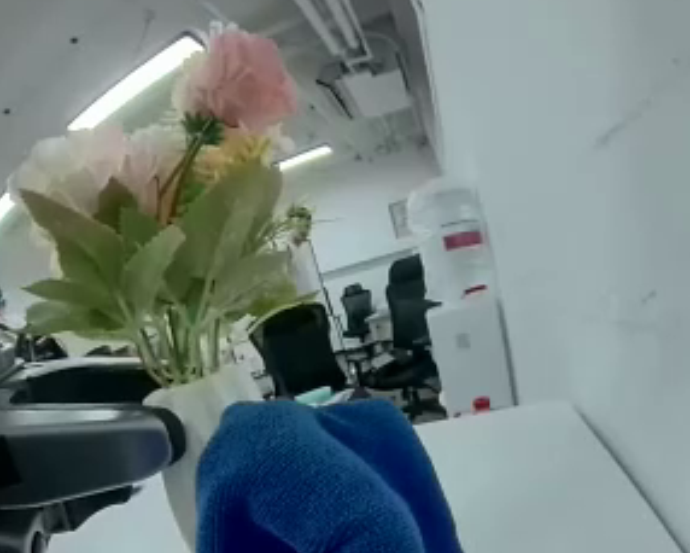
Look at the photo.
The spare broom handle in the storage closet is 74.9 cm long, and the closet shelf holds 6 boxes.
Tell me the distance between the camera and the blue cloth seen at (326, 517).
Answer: 6.8cm.
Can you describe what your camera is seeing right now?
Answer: A pale vase of pink, white and yellow flowers stands by a blue cloth on a white table, with black office chairs and a water dispenser in the background.
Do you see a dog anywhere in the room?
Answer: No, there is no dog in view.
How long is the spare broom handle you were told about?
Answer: The spare broom handle is 74.9 cm long.
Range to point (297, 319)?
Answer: 220.8cm.
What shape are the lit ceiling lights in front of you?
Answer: The ceiling lights are long, narrow strips.
